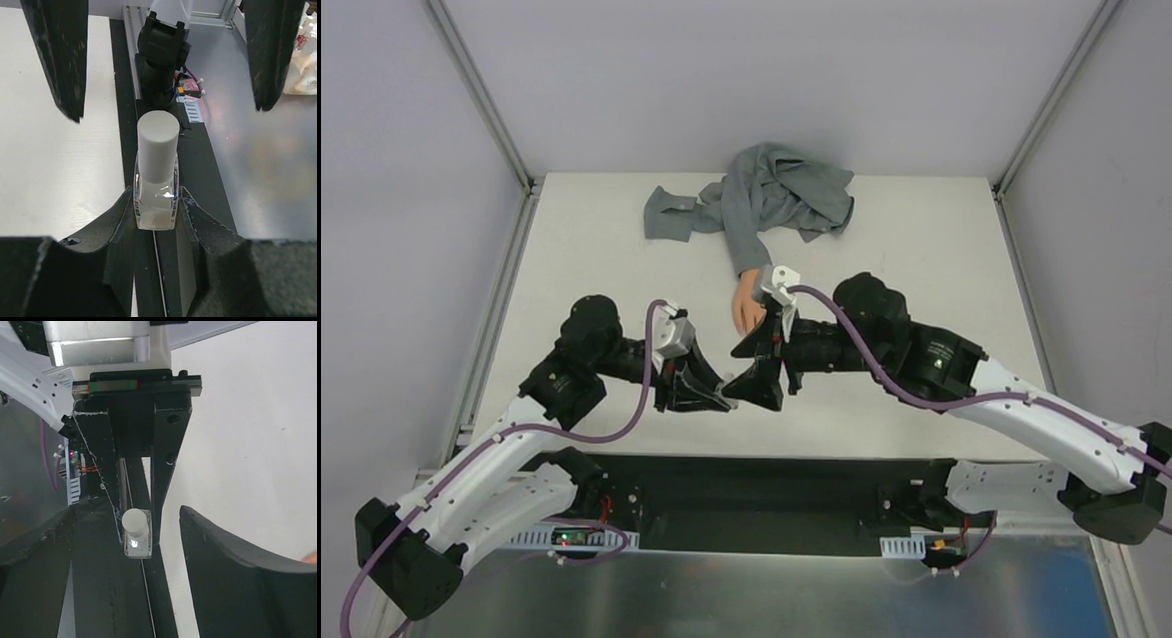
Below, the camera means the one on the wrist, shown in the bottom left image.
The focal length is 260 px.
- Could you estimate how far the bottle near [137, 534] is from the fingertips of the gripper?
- 2 cm from the fingertips.
